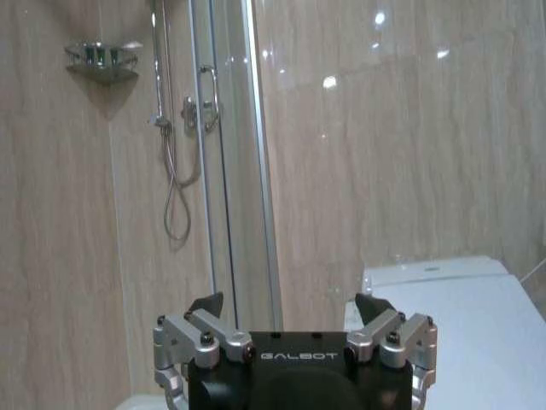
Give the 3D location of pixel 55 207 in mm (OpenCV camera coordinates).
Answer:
(-918, -3, 1133)

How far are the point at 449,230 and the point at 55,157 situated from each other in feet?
5.163

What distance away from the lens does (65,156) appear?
119.0 cm

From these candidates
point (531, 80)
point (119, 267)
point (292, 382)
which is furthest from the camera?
point (119, 267)

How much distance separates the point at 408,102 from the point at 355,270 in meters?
0.521

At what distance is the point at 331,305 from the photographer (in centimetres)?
111.8

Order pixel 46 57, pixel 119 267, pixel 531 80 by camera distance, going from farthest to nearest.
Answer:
pixel 119 267 → pixel 46 57 → pixel 531 80

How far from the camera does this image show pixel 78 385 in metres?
1.168

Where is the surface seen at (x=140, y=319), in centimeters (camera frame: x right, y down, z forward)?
(-67.7, 41.0, 136.0)

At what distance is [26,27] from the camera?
3.572 feet

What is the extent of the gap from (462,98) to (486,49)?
0.462 ft

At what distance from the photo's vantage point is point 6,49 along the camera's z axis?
1021mm

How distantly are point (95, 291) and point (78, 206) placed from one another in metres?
0.302

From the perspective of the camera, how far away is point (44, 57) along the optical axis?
1139 millimetres

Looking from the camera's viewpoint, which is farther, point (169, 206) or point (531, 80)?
point (169, 206)

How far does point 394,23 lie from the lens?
3.486ft

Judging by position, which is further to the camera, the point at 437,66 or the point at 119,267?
the point at 119,267

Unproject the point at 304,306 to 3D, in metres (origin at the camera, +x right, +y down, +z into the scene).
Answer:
(0.115, 0.304, 1.149)

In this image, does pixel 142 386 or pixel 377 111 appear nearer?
pixel 377 111

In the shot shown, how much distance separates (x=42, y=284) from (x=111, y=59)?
79.9 centimetres

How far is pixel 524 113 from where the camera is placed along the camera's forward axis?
932 mm

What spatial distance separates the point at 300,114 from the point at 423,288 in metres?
0.689

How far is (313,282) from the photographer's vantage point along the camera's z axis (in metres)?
1.142
